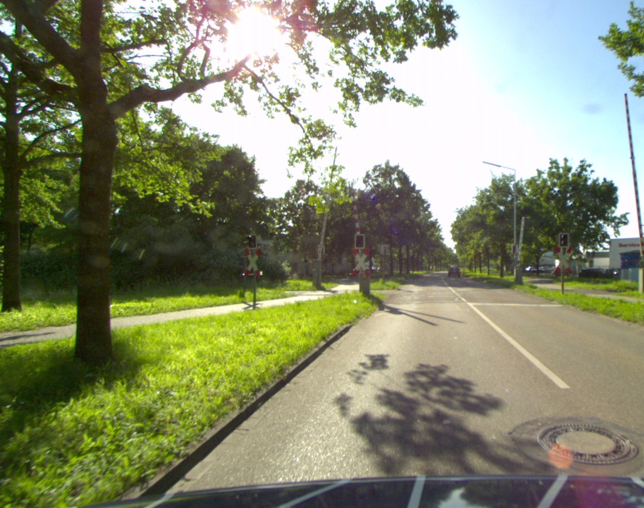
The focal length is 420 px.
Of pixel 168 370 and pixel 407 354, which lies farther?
pixel 407 354

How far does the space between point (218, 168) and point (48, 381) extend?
34565 millimetres

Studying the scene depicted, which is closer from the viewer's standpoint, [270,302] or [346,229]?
[270,302]

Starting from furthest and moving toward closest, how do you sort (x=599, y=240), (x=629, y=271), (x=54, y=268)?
(x=599, y=240) → (x=54, y=268) → (x=629, y=271)

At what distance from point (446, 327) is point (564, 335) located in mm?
2786

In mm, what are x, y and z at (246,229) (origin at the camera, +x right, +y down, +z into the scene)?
(-6036, -2139, 39871)

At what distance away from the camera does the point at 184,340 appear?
9.25m

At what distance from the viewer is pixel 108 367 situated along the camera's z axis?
251 inches

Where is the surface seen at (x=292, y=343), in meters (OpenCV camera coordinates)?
(-0.46, 1.67, 8.09)

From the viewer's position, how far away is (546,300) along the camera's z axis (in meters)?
15.7

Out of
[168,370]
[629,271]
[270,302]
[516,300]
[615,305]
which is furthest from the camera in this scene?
[629,271]

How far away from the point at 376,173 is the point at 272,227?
14.4 m

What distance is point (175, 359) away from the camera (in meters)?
7.68

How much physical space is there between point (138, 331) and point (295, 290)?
636 inches

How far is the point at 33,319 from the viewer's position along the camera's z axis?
1277 centimetres

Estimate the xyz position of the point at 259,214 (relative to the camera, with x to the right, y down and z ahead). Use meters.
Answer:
(-5.30, -3.67, 42.34)

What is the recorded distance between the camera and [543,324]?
9.69 metres

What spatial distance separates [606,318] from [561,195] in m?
40.2

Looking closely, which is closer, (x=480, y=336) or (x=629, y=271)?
(x=480, y=336)

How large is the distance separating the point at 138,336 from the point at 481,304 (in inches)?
415

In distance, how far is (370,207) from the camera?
48.2 metres

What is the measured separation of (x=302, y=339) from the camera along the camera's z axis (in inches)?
333

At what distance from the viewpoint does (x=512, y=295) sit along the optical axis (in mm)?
18605
